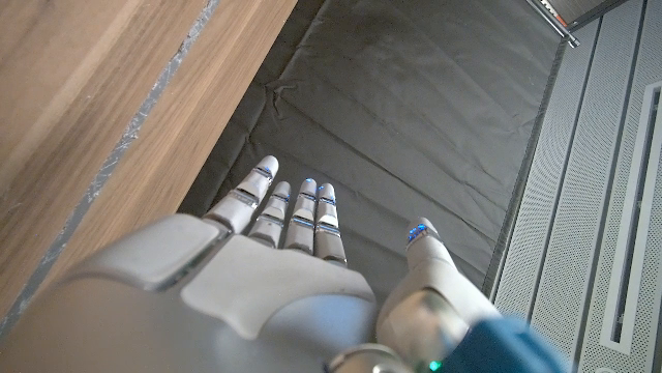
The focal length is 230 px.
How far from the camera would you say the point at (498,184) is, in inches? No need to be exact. 28 inches or so.
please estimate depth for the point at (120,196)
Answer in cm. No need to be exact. I'd estimate 27 centimeters.
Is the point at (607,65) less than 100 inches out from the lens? yes
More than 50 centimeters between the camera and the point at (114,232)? no
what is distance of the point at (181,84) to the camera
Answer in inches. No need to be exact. The camera is 11 inches from the point at (181,84).
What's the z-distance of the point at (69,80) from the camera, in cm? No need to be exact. Depth: 16 centimeters.
